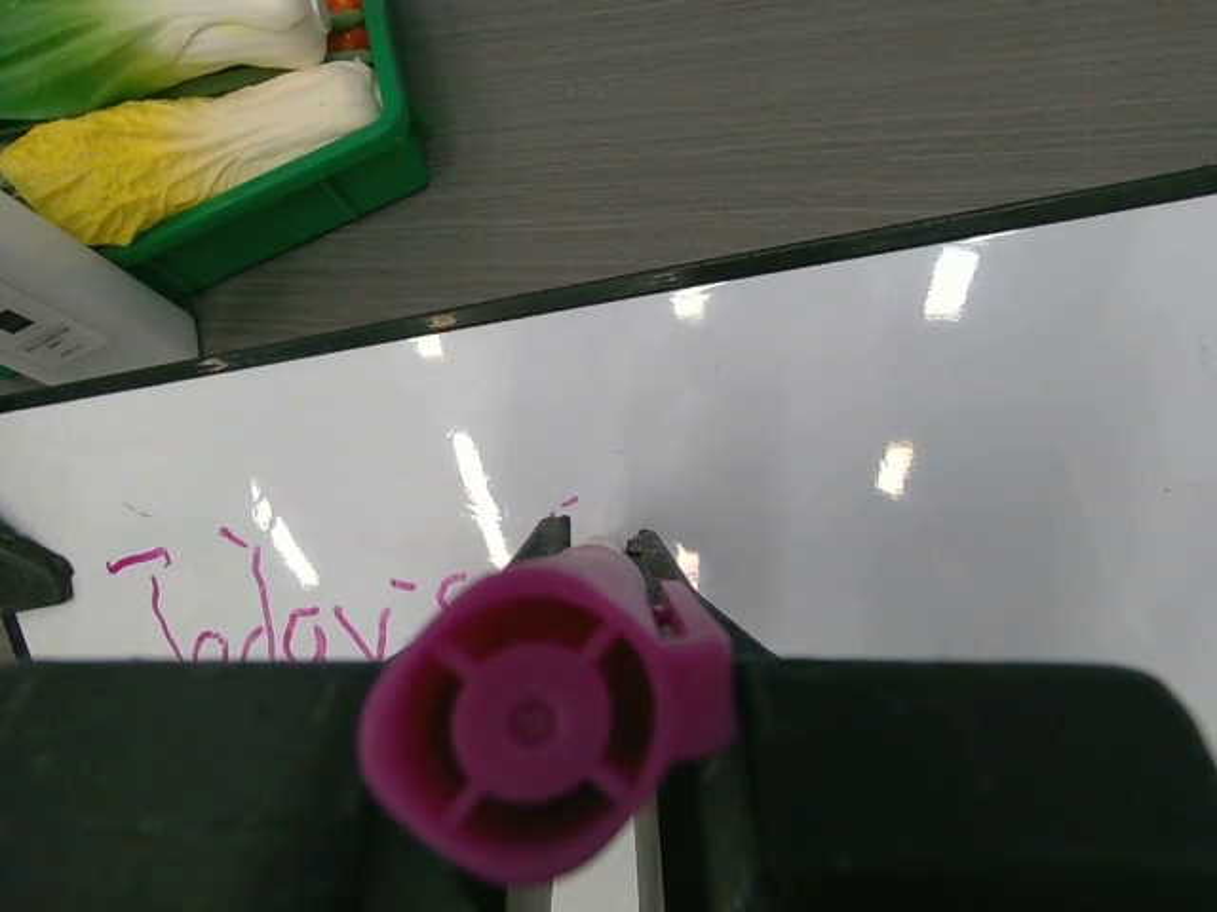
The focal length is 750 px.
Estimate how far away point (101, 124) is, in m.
0.41
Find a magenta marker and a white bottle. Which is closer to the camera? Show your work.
Magenta marker: pixel (497, 779), depth ≈ 4.5 cm
White bottle: pixel (78, 322), depth ≈ 40.5 cm
Depths: 4.5 < 40.5
Closer: magenta marker
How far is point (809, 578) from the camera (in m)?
0.18
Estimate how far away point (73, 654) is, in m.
0.25
